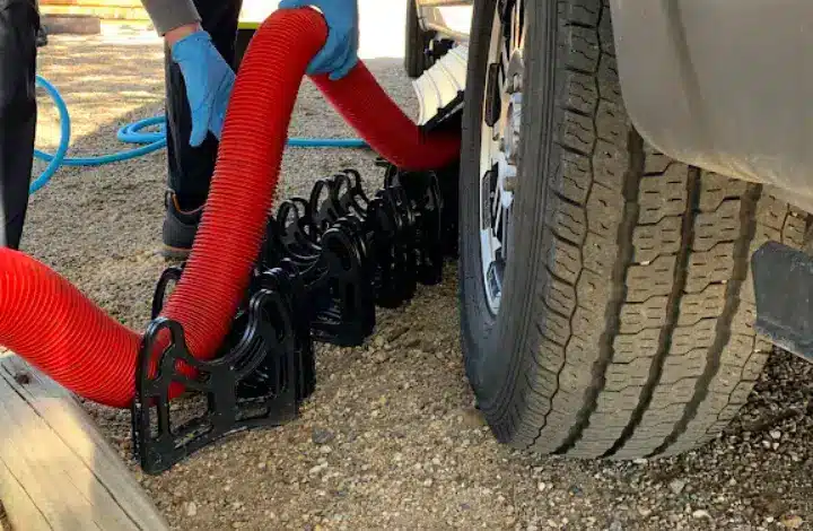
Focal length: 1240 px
[INFO] the dark shoe at pixel (178, 228) z distance from camera: 2.52 m
[INFO] more distant: the blue garden hose at pixel (133, 137) or the blue rubber glove at pixel (203, 84): the blue garden hose
[INFO] deeper of the metal step at pixel (442, 88) and the hose support cradle: the metal step
[INFO] the point at (99, 241) depth from viewpoint: 2.67 m
[INFO] distance camera to the point at (605, 85): 1.56 m
[INFO] the point at (558, 131) depth (from camera): 1.59 m
[INFO] camera depth of the point at (421, 172): 2.46 m
[INFO] distance from the blue rubber glove at pixel (203, 84) to the metal step at pixel (442, 88): 0.69 m
